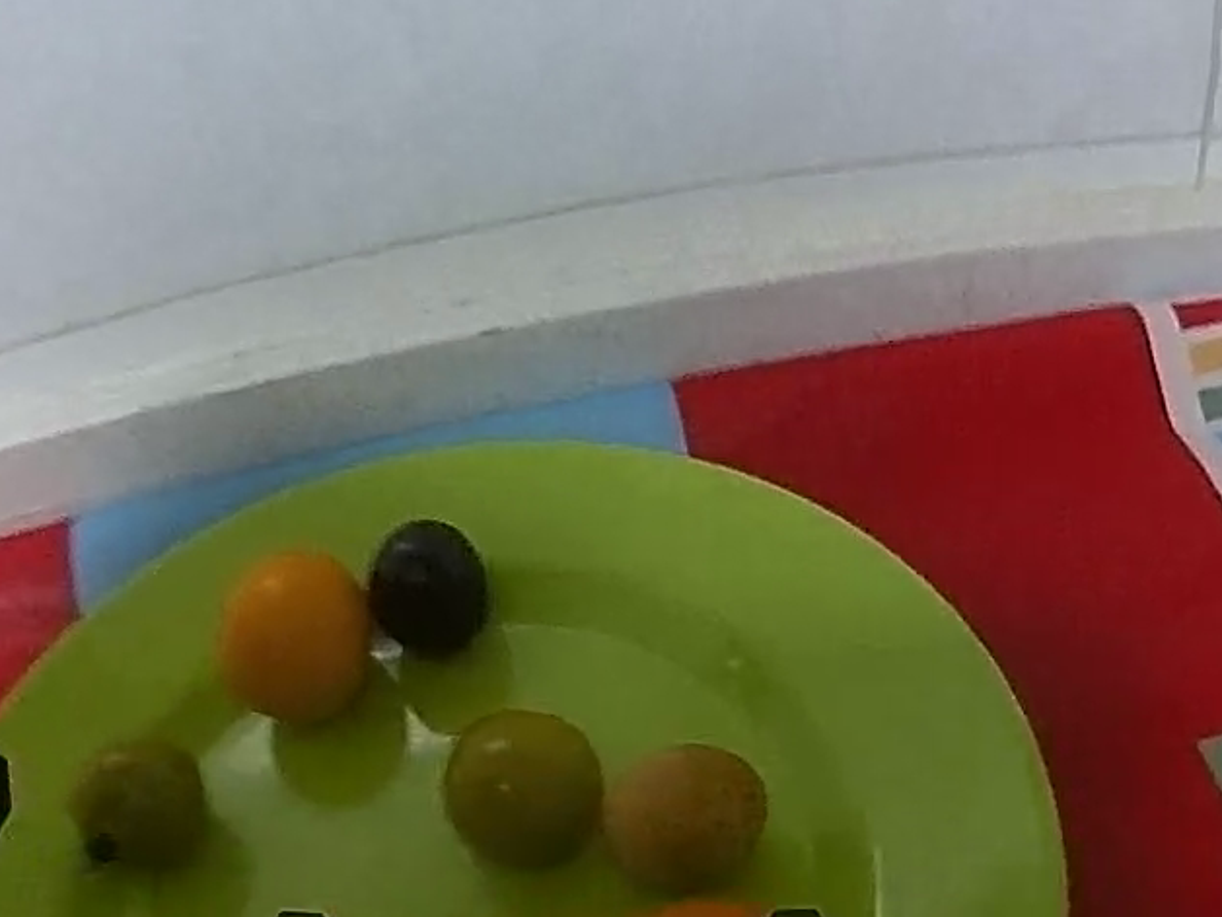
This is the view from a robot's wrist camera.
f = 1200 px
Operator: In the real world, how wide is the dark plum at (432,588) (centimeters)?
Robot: 2.6 cm
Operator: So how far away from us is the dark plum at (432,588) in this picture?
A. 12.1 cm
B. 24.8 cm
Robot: B
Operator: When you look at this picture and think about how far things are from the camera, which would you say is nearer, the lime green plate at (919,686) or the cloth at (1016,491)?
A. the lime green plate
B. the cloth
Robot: A
